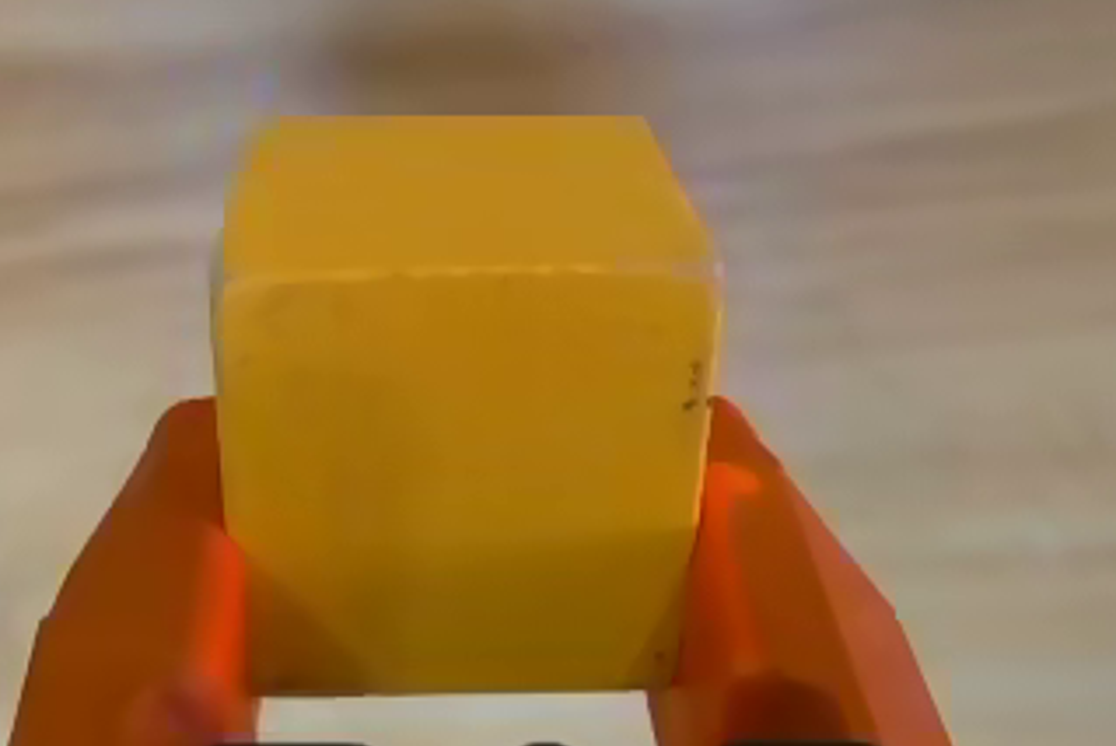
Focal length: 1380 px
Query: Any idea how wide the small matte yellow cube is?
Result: 1.5 inches
